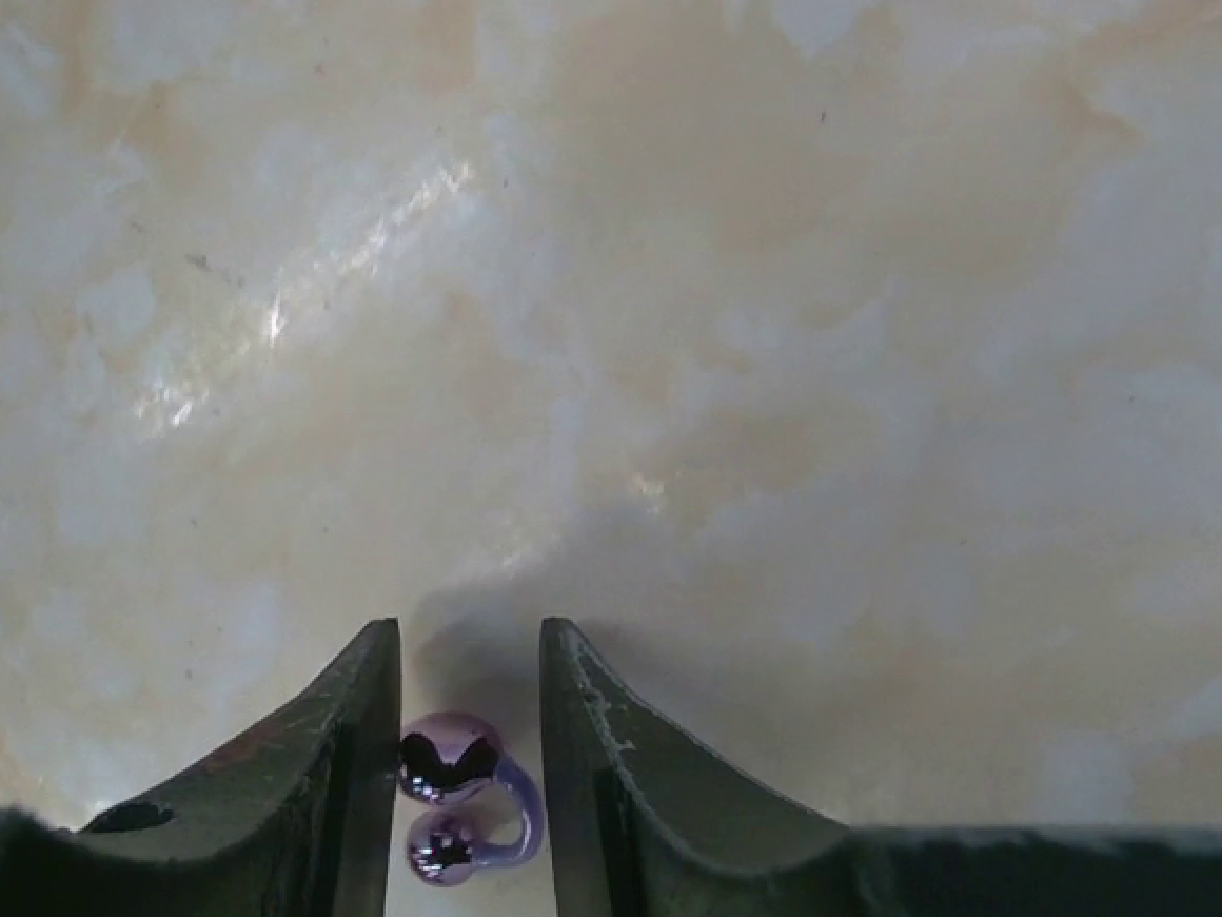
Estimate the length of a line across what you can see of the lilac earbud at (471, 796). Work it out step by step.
Actual size ≈ 2.3 cm
Edge pixels: (462, 714), (479, 869)
Size in pixels = √((479 - 462)² + (869 - 714)²) = 156 px
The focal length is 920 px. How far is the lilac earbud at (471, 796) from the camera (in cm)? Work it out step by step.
Distance = focal length × actual size / size in pixels = 920 × 2.3 / 156 = 13.6 cm
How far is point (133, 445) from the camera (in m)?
0.17
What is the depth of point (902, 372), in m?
0.14
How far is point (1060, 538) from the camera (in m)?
0.13
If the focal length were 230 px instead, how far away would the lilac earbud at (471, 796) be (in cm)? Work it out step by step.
Distance = focal length × actual size / size in pixels = 230 × 2.3 / 156 = 3.4 cm
